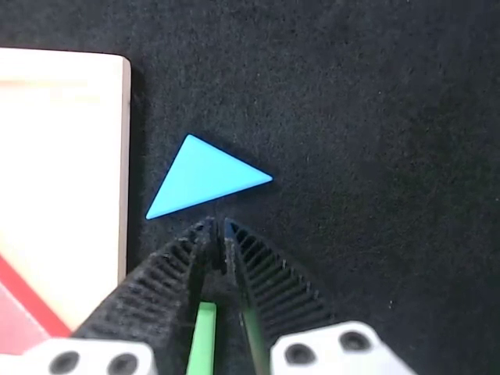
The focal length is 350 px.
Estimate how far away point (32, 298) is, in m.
0.135
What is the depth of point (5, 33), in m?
0.130
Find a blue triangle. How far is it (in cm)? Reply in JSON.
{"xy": [204, 173], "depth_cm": 12.5}
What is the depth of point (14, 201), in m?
0.134
